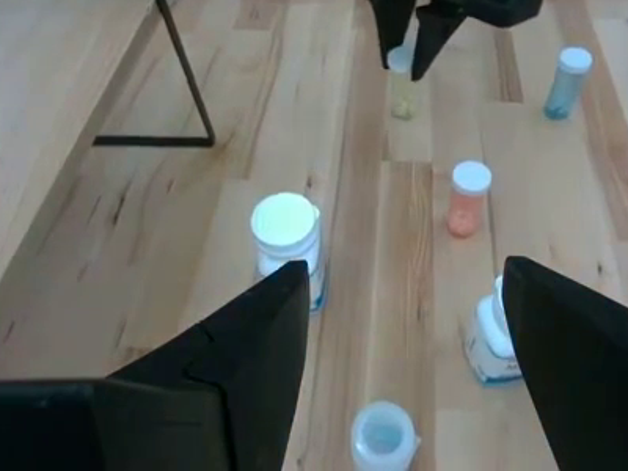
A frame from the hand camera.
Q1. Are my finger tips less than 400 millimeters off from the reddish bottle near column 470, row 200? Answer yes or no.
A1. yes

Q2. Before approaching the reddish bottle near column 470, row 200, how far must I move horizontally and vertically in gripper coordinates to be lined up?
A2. right by 67 millimeters and down by 69 millimeters

